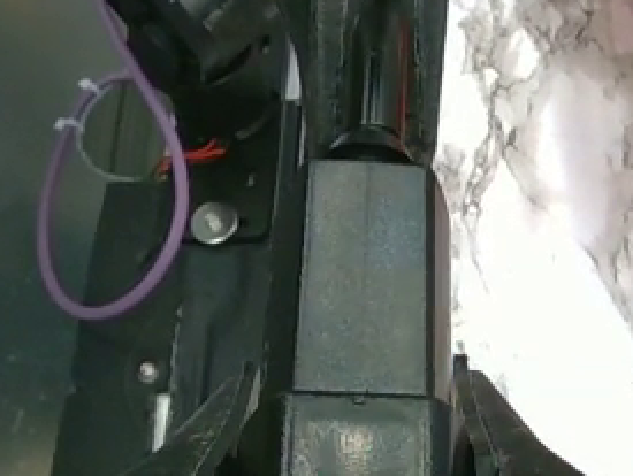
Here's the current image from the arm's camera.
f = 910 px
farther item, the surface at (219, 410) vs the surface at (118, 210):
The surface at (118, 210).
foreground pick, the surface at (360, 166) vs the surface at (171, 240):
The surface at (360, 166).
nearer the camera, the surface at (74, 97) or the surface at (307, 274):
The surface at (307, 274).
